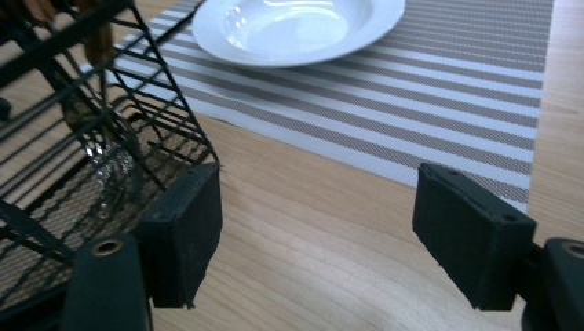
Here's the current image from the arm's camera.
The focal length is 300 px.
depth order pixel (322,237) vs pixel (409,104) - farther:
Pixel (409,104)
depth reading for pixel (342,228):
0.181 m
pixel (174,58) range from camera:
0.331 m
lens-to-pixel (530,175) distance:
0.186 m
front-most of pixel (570,91), pixel (340,258):
Pixel (340,258)
